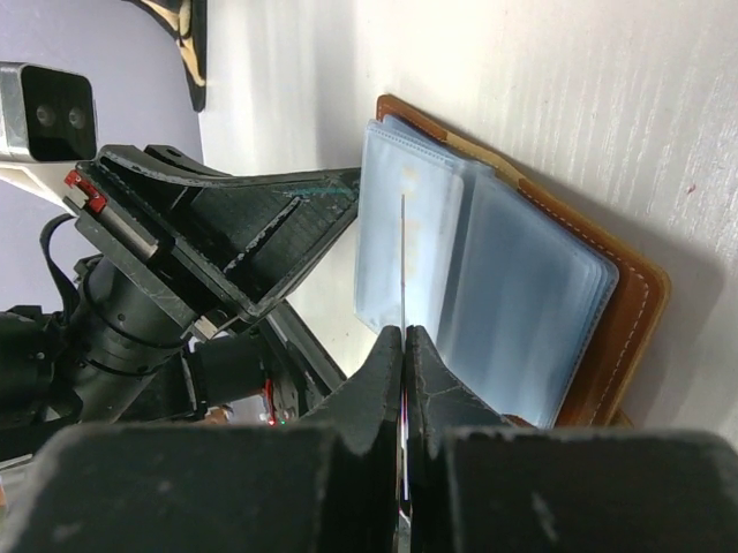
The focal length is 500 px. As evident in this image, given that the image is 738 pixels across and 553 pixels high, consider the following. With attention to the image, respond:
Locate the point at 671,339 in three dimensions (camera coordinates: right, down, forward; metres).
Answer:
(0.075, 0.016, 0.118)

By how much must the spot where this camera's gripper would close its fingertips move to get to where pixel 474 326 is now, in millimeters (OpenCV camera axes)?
(26, 0, 22)

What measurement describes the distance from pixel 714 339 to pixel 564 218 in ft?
0.160

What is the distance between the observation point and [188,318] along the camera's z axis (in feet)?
0.734

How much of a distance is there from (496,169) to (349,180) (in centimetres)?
8.5

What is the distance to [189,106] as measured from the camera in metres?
0.662

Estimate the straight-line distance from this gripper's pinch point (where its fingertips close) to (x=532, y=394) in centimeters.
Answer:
4.4

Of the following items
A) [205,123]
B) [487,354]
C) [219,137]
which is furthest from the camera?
[205,123]

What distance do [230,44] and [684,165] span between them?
435 millimetres

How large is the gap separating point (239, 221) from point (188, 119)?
49.9cm

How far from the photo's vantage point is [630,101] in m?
0.118

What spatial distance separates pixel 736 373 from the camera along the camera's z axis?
4.12 inches

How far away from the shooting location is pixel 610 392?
13.0cm

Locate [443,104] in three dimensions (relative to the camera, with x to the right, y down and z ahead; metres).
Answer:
(0.028, -0.065, 0.187)

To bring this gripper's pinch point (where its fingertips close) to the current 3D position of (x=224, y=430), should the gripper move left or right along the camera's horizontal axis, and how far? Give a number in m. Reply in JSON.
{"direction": "left", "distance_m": 0.020}

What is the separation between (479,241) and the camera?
161mm

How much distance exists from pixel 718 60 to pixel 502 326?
0.298ft

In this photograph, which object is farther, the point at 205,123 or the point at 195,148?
the point at 195,148

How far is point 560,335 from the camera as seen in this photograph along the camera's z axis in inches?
5.32

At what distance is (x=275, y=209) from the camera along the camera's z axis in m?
0.234

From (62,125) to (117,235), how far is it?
0.067 metres

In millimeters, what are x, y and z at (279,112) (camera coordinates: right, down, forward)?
(-63, -117, 360)

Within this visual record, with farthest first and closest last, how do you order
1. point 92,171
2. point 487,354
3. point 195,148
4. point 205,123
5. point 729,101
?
point 195,148
point 205,123
point 92,171
point 487,354
point 729,101

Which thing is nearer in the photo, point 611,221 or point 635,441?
point 635,441

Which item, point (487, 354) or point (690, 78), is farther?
point (487, 354)

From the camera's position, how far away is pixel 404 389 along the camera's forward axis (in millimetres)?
100

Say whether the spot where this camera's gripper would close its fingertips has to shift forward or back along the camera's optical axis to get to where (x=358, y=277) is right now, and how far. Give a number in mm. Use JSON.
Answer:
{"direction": "forward", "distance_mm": 88}
